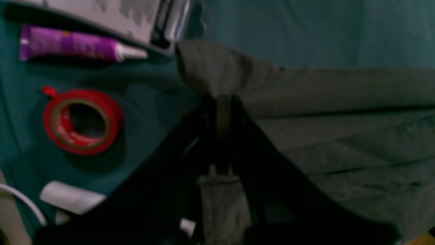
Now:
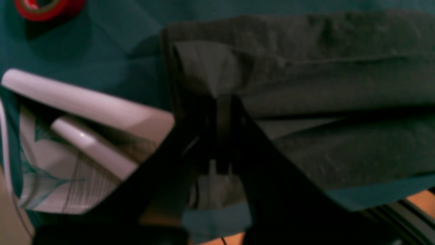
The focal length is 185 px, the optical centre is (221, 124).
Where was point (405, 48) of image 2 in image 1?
[370, 164]
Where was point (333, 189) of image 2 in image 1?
out of view
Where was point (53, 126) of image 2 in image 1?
hidden
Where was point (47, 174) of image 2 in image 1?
out of view
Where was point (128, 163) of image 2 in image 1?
out of view
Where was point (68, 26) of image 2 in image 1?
[106, 148]
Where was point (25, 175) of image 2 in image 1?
out of view
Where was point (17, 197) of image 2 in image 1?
out of view
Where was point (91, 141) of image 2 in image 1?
hidden
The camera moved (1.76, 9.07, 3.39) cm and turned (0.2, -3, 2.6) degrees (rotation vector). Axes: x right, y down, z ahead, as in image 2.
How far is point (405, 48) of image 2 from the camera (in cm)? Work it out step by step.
In image 1: (370, 164)
Lens distortion: too large to triangulate
Depth ~ 13.8 cm
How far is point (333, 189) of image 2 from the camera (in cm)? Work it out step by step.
In image 1: out of view, so can't triangulate
Depth ~ 16.9 cm
